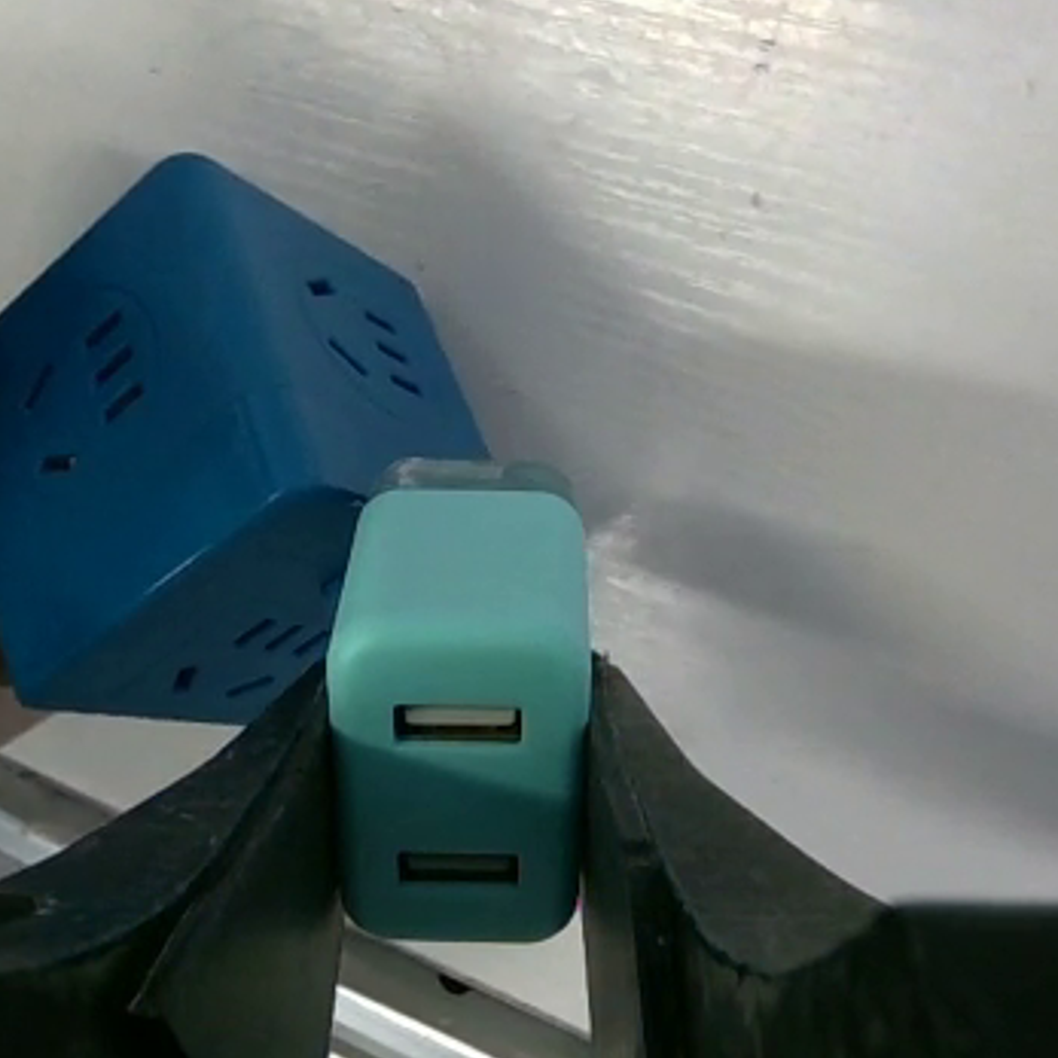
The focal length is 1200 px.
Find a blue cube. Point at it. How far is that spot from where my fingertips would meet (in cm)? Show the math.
Where the fingertips would meet: at (466, 694), depth ≈ 14.9 cm
Blue cube: at (184, 413), depth ≈ 15.7 cm
Ahead = object depth − fingertip depth = 15.7 − 14.9 = 0.8 cm
Right of the fingertips ≈ -3.7 cm
Down from the fingertips ≈ -3.6 cm
Total distance = √(ahead² + right² + down²) = √(0.8² + (-3.7)² + (-3.6)²) = 5.2 cm
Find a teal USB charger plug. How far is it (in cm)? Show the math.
Position in the image: (461, 650)
Edges: (330, 701), (589, 701)
Apparent size = 589 − 330 = 259 px
Real size ≈ 2.5 cm
Distance from the camera = focal length × real size / apparent size = 1200 × 2.5 / 259 = 11.6 cm
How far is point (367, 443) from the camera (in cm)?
16.2
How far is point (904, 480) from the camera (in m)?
0.190
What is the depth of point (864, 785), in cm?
20.2
